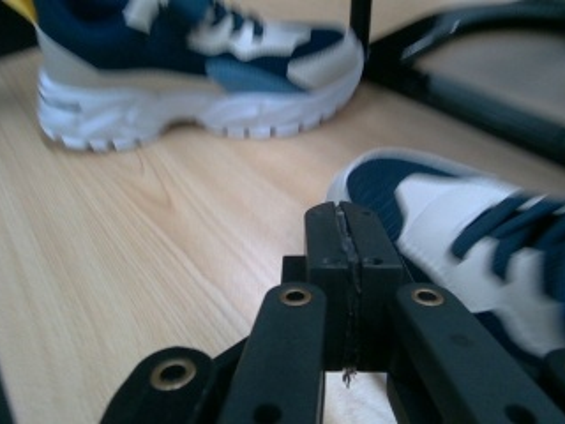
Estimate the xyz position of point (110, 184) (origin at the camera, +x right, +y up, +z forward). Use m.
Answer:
(-0.106, 0.017, 0.243)

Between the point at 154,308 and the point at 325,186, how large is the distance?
0.113 m

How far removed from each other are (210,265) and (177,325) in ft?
0.110

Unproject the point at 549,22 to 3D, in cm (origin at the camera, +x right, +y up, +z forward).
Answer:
(24.5, 17.4, 33.5)

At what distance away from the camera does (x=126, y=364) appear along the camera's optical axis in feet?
0.536

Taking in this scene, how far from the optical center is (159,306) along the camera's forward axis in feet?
0.594

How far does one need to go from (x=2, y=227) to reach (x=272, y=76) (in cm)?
18.1

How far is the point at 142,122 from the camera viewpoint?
0.852ft

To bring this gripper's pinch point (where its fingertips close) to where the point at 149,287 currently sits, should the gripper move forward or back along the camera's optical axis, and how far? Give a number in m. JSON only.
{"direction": "forward", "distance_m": 0.077}

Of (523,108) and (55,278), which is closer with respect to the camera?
(55,278)

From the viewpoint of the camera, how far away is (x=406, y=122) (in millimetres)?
260

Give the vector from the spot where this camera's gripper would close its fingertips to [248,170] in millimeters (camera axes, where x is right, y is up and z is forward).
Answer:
(-36, 34, 130)

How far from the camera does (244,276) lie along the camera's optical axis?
0.187m

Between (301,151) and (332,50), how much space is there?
0.226 ft

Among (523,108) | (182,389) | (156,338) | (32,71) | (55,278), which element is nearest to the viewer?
(182,389)

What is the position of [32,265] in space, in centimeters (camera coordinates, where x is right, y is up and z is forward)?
(-12.9, -2.8, 20.5)

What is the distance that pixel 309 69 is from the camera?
24.4cm

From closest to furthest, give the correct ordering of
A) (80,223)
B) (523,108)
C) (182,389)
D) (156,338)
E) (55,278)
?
1. (182,389)
2. (156,338)
3. (55,278)
4. (80,223)
5. (523,108)

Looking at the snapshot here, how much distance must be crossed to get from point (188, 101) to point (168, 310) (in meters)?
0.140

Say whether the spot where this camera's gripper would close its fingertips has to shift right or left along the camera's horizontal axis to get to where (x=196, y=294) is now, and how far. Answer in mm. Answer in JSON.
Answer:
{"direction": "left", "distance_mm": 55}

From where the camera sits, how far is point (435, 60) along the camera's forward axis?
31.4 centimetres

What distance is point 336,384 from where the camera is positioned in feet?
0.491

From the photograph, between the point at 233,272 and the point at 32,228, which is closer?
the point at 233,272

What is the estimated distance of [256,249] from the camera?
0.198 m

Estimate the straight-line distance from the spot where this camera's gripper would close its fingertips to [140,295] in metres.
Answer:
0.115

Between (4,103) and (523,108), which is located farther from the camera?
(4,103)

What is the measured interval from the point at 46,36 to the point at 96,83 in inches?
1.36
